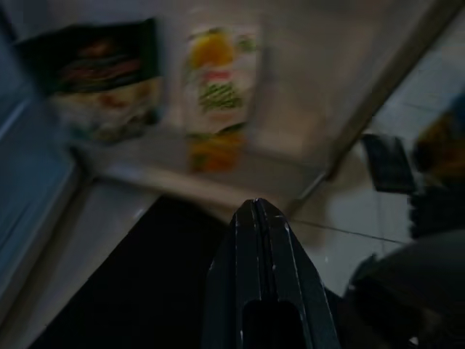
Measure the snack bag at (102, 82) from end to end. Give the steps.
True span ≈ 14.9 cm
Edge pixels: (43, 89), (159, 77)
Apparent span = √((159 − 43)² + (89 − 77)²) = 117 px
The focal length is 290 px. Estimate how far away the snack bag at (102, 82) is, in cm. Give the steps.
Distance = focal length × true span / apparent span = 290 × 14.9 / 117 = 36.9 cm
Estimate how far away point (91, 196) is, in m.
0.758
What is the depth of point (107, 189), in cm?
77.7
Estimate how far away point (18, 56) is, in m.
0.323
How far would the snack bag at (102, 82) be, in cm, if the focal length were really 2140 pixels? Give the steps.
Distance = focal length × true span / apparent span = 2140 × 14.9 / 117 = 272.5 cm
